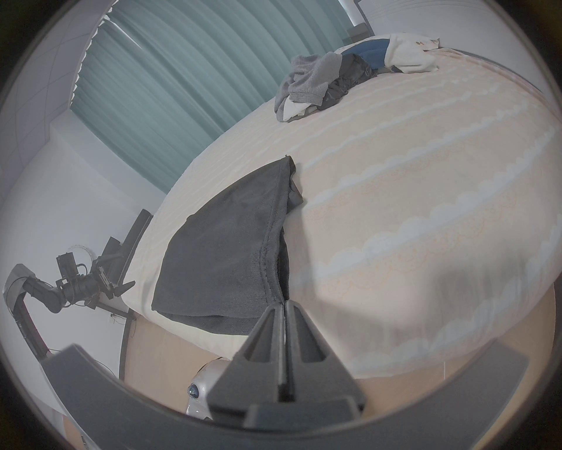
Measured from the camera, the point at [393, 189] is 114 mm away.
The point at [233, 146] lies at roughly 570 mm from the camera.
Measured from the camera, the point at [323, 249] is 126 mm away.
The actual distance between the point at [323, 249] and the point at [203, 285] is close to 133 mm.
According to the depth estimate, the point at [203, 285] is 152 mm from the camera.
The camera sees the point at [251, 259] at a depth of 130 mm.
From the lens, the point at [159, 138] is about 1461 mm away.
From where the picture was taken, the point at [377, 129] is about 165 mm away.
